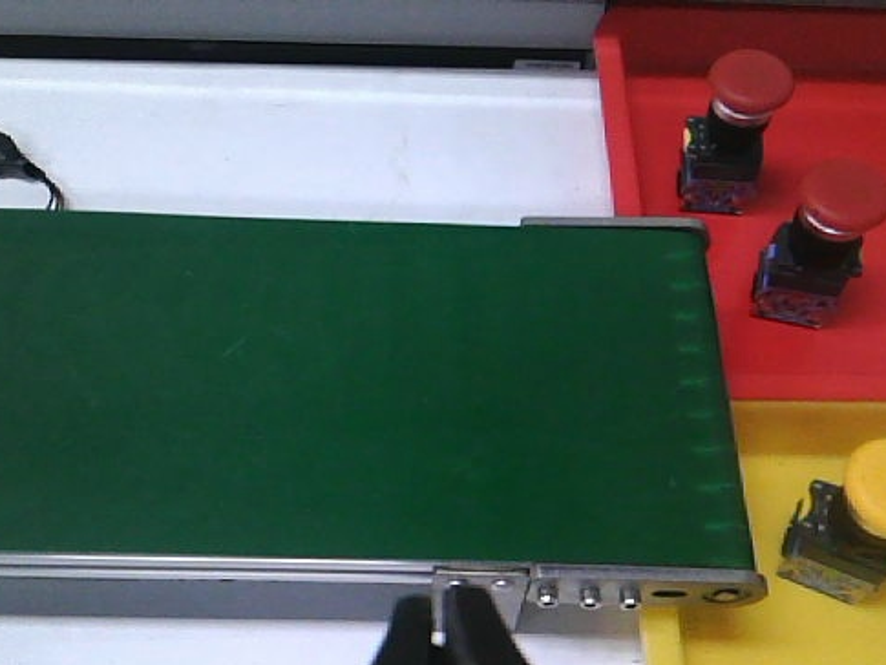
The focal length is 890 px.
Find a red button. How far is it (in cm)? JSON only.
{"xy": [753, 83], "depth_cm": 40.1}
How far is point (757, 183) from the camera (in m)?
0.442
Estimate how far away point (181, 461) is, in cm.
31.9
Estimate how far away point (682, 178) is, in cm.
45.1
